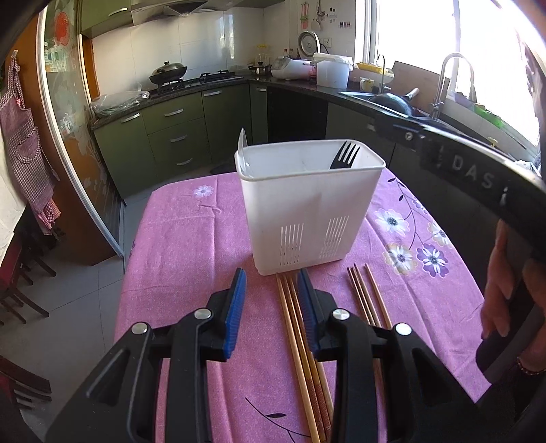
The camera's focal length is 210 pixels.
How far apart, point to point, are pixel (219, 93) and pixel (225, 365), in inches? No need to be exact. Approximately 66 inches.
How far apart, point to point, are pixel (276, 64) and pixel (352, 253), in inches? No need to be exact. Approximately 57 inches.
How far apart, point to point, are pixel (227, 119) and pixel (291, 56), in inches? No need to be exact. Approximately 32 inches.
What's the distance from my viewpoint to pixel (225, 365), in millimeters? About 193 millimeters.
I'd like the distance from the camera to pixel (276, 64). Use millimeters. The depth is 1165 millimeters.
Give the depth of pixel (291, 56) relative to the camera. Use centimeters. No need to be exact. Depth: 138 centimeters.
